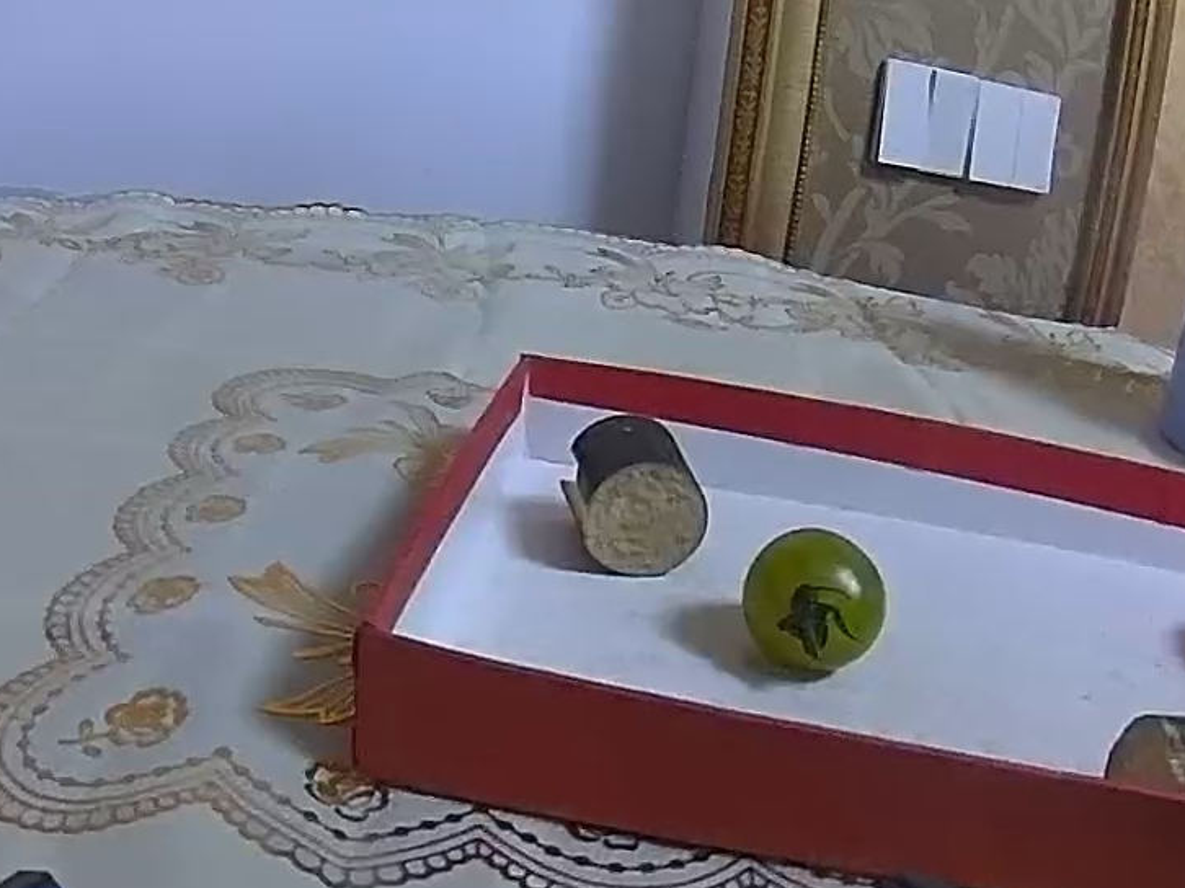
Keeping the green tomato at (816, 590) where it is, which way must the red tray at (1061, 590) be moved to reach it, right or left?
left
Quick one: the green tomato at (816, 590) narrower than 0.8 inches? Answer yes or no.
no
